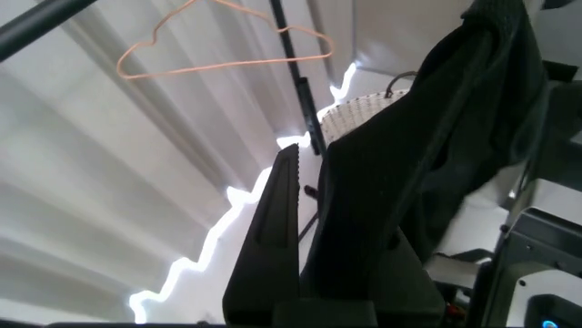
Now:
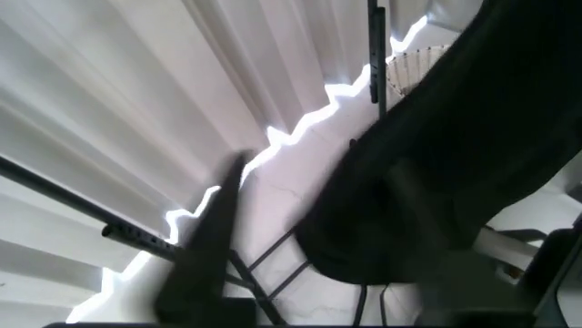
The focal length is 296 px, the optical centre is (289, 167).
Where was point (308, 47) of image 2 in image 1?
[253, 109]
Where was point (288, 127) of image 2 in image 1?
[247, 185]
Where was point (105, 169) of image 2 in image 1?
[53, 267]
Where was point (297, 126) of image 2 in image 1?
[257, 182]
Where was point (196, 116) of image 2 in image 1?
[150, 192]
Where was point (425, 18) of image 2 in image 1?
[353, 65]
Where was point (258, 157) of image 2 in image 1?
[221, 220]
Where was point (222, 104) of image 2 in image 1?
[175, 176]
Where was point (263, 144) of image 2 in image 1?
[224, 207]
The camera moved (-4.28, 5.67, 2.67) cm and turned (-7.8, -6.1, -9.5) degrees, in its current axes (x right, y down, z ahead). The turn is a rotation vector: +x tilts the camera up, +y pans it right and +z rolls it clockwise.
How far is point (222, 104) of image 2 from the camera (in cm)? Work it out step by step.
Same point in image 1: (175, 176)
Lens distortion: small
Without the rotation = (175, 176) rotated by (7.8, 6.1, 9.5) degrees = (212, 120)
Parallax in y = 120 − 104 = 16 px
Pixels from centre = 120 − 167 = -47 px
Depth = (focal length × move down − pixels from centre × move ahead) / parallax = (296 × 5.67 − (-47) × 2.67) / 16 = (1678.32 − (-125.49)) / 16 = 1803.81 / 16 = 112.7 cm
